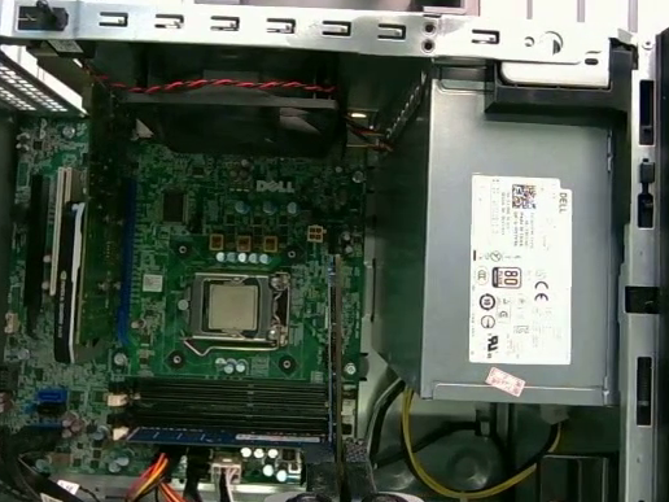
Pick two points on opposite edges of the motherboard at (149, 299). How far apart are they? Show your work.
Physical size ≈ 24.2 cm
Edges: (10, 286), (361, 320)
Apparent size = sqrt((361 - 10)^2 + (320 - 286)^2) = 353 px
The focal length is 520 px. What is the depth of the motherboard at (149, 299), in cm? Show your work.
Depth = focal length * physical size / apparent size = 520 * 24.2 / 353 = 35.6 cm
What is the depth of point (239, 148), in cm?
29.7
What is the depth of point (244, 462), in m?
0.340
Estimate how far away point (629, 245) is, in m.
0.205
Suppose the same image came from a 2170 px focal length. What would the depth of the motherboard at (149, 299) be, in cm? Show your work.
Depth = focal length * physical size / apparent size = 2170 * 24.2 / 353 = 148.8 cm
